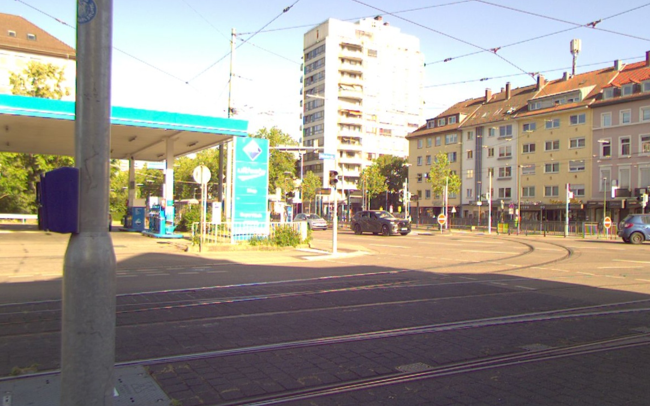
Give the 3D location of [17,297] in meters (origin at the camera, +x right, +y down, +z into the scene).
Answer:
(-4.52, 1.34, 7.88)

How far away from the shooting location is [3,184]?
43.8m

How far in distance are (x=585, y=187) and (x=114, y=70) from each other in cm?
6976

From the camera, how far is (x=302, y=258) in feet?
52.2

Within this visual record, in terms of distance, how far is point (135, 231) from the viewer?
2656cm

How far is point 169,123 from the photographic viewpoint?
22527 mm

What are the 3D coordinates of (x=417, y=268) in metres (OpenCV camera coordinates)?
(2.15, 1.48, 12.46)

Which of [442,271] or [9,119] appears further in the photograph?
[9,119]

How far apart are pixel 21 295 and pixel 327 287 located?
472 centimetres

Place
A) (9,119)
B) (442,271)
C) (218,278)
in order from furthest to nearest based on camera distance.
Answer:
(9,119) → (442,271) → (218,278)

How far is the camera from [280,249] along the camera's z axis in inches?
726

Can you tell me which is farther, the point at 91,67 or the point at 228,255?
the point at 228,255

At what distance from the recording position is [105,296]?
7.99m

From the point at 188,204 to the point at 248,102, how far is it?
860cm

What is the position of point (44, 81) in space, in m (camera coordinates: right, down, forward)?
(-26.34, -10.91, 50.48)

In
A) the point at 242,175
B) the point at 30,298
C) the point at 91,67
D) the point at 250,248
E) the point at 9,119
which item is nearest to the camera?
the point at 91,67

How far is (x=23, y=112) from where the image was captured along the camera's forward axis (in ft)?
65.8

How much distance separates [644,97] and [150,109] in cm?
5566

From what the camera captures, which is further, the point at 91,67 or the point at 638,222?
the point at 638,222

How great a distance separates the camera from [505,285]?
9.78 m

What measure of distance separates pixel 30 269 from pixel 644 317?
12638 millimetres

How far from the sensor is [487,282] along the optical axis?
10251 mm

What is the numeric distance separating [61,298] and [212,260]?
7.41 m
